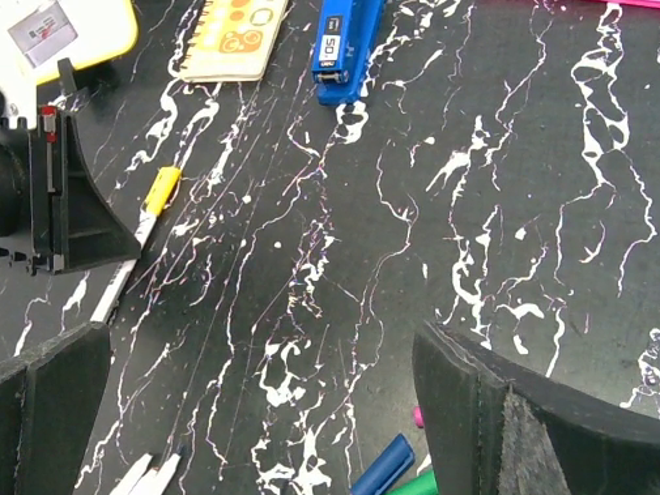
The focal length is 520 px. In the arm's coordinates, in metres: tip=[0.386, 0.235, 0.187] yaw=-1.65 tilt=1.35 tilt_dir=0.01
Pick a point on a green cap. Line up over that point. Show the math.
Green cap: at (408, 494)
Where the gripper would land: (376, 422)
Gap right in the image ~ 0.014 m
Gap up in the image ~ -0.039 m
Image right, in the arm's axes = (cos(yaw), sin(yaw)) = (cos(-1.65), sin(-1.65)) = (-0.079, -0.997)
Image up, in the arm's axes = (-sin(yaw), cos(yaw)) = (0.997, -0.079)
Move = gap right * image right + gap up * image up = 0.014 * (-0.079, -0.997) + (-0.039) * (0.997, -0.079) = (-0.040, -0.011) m
New position = tip + move = (0.386, 0.235) + (-0.040, -0.011) = (0.346, 0.224) m
Length of the move = sqrt((-0.040)**2 + (-0.011)**2) = 0.041 m
Lined up to begin with (within 0.02 m)? 0.041 >= 0.02, so no
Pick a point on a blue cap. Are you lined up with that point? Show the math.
Blue cap: at (380, 466)
Where the gripper would land: (376, 422)
Gap right in the image ~ 0.002 m
Gap up in the image ~ -0.025 m
Image right, in the arm's axes = (cos(yaw), sin(yaw)) = (cos(-1.65), sin(-1.65)) = (-0.079, -0.997)
Image up, in the arm's axes = (-sin(yaw), cos(yaw)) = (0.997, -0.079)
Move = gap right * image right + gap up * image up = 0.002 * (-0.079, -0.997) + (-0.025) * (0.997, -0.079) = (-0.025, 0.000) m
New position = tip + move = (0.386, 0.235) + (-0.025, 0.000) = (0.361, 0.235) m
Length of the move = sqrt((-0.025)**2 + 0.000**2) = 0.025 m
Lined up (within 0.02 m)? 0.025 >= 0.02, so no
